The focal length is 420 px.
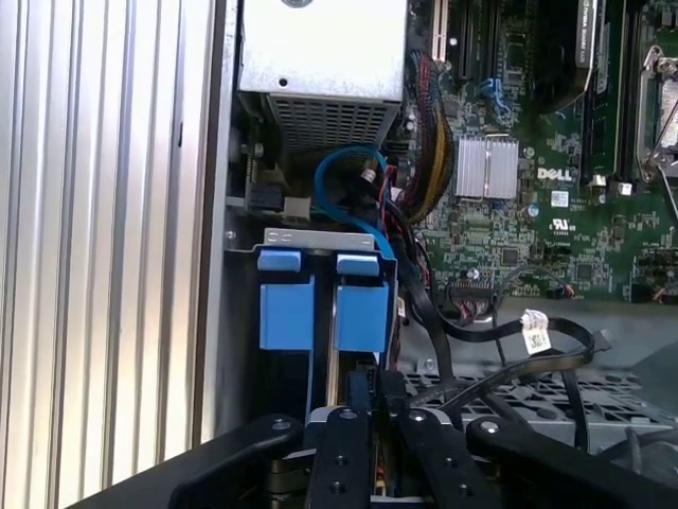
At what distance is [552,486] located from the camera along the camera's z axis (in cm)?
9.0

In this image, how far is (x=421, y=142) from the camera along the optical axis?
0.229 metres

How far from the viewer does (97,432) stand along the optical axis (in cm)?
32.2

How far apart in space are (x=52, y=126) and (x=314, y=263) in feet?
0.897

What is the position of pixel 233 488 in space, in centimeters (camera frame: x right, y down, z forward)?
(-2.5, 5.3, 9.7)

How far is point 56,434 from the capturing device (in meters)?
0.320

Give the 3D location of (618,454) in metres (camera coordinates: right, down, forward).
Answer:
(0.141, 0.099, 0.210)

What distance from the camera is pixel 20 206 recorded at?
1.038ft

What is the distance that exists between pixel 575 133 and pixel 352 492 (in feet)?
1.042

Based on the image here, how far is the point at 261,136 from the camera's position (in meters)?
0.187

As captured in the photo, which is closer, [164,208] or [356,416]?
[356,416]

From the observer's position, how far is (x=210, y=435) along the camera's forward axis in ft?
0.514

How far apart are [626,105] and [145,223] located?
1.216 ft

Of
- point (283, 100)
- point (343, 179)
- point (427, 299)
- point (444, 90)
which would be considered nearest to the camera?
point (283, 100)

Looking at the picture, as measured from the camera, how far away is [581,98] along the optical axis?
0.307 m

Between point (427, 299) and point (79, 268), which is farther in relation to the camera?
point (79, 268)

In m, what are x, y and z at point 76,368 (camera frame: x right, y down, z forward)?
(-0.203, 0.084, 0.320)

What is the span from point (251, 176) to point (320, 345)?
7.9cm

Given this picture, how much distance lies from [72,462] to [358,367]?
283 mm

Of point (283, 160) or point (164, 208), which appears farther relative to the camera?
point (164, 208)

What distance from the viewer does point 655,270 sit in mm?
310

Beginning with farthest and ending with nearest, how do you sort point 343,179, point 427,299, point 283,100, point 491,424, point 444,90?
point 444,90 > point 343,179 > point 427,299 > point 283,100 > point 491,424

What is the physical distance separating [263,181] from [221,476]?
0.136 meters
